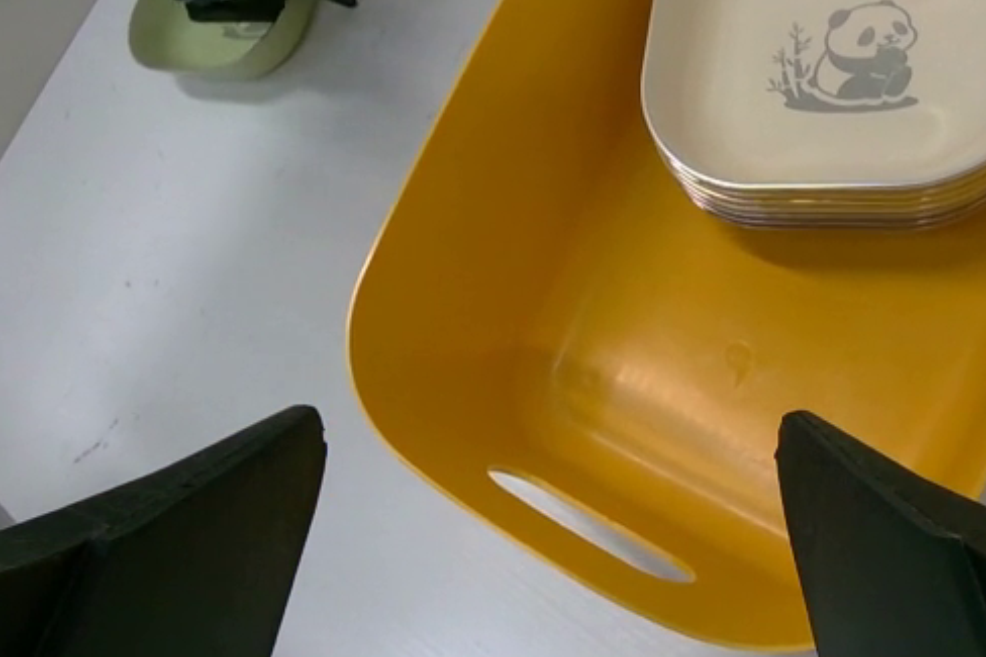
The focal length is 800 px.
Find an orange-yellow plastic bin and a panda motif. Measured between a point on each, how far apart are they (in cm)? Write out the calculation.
Orange-yellow plastic bin: pixel (562, 330), depth ≈ 37.0 cm
Panda motif: pixel (863, 69), depth ≈ 30.5 cm
Offset across the image ≈ 15.5 cm
Depth offset = 37.0 − 30.5 = 6.5 cm
Total distance = √(offset across the image² + depth offset²) = √(15.5² + 6.5²) = 16.8 cm
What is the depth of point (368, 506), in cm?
39.2
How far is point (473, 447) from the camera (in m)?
0.298
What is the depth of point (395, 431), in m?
0.265
